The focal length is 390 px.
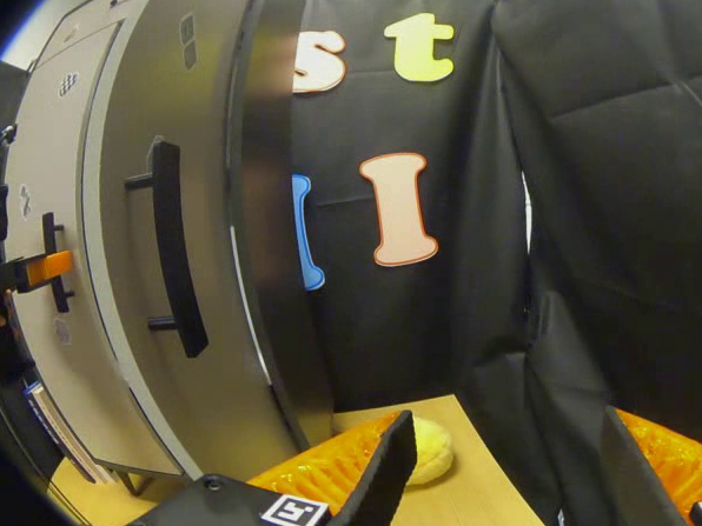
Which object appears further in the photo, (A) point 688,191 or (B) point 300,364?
(B) point 300,364

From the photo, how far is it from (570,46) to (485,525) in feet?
3.276

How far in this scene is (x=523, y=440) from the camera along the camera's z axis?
3.105ft

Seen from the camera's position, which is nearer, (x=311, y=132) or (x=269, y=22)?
(x=269, y=22)

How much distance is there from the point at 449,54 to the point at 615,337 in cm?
96.7

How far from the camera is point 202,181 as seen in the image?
1.133ft

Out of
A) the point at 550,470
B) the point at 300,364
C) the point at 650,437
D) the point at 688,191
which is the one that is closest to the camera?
the point at 650,437

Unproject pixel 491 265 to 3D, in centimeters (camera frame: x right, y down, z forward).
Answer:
(37.7, 0.8, 96.1)

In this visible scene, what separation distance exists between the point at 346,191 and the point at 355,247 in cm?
16.2

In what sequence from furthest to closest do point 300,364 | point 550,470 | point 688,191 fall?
point 550,470 > point 300,364 > point 688,191

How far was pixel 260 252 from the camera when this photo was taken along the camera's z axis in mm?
476

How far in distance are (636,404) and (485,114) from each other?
3.057 feet

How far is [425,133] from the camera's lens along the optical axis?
945 millimetres

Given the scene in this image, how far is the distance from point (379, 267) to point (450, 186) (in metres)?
0.311

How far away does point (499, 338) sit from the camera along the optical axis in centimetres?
97.2

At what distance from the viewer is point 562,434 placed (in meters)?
0.795

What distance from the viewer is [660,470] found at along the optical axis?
0.066 meters

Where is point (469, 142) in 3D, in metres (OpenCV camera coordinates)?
(0.309, -0.382, 0.963)

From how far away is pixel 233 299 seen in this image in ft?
1.343

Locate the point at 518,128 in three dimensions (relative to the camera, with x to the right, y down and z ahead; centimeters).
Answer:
(40.5, -40.0, 84.2)

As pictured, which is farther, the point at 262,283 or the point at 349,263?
the point at 349,263

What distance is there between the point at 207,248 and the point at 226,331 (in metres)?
0.093

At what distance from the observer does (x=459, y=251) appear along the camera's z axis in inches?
39.12
